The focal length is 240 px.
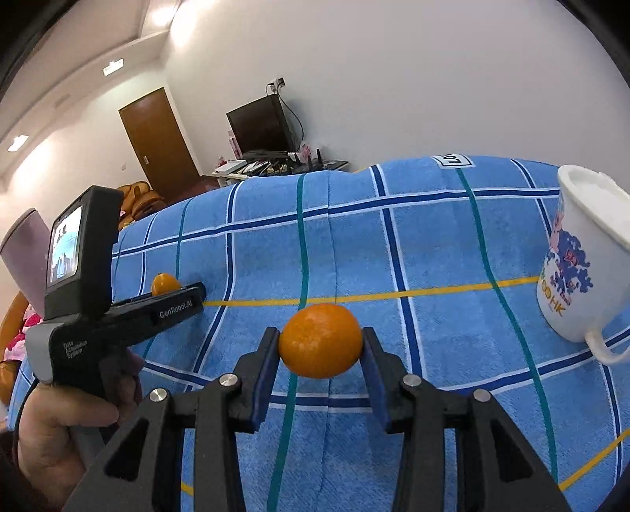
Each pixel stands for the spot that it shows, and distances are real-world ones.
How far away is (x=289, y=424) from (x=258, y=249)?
0.513ft

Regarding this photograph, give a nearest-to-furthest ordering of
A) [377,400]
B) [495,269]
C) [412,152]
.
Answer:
[377,400] < [495,269] < [412,152]

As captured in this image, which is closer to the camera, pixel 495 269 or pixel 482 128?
pixel 495 269

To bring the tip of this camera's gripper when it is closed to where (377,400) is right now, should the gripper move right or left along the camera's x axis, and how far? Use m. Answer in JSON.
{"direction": "right", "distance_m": 0.020}

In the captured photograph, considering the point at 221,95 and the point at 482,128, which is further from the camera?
the point at 221,95

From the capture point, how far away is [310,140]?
1.508 meters

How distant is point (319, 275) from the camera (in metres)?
0.203

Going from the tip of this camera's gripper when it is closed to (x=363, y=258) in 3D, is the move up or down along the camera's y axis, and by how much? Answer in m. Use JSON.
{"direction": "up", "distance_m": 0.047}

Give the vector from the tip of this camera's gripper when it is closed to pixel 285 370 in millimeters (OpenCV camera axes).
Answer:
(-23, 29, 21)

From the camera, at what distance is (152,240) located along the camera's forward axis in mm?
273

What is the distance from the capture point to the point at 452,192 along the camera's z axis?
0.174 metres

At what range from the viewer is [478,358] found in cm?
11.8

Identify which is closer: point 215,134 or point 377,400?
point 377,400

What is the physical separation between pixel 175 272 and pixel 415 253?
0.255 meters

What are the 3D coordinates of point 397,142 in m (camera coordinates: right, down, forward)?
(0.413, -0.670, 1.086)

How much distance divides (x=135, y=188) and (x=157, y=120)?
133.4 cm

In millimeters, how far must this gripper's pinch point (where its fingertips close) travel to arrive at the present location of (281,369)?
44

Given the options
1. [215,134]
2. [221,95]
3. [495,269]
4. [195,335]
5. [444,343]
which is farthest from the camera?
[215,134]

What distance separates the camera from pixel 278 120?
4.570 feet

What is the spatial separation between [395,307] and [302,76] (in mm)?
1608

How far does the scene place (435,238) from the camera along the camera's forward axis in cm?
17.9

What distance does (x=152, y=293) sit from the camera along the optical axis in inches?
8.16

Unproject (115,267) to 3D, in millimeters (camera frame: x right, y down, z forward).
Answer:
(-325, -7, 289)

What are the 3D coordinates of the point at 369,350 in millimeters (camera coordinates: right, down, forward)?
(22, 33, 97)

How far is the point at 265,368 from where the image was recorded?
86 millimetres

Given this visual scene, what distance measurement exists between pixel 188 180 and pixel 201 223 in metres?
4.420

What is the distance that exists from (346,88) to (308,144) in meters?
0.559
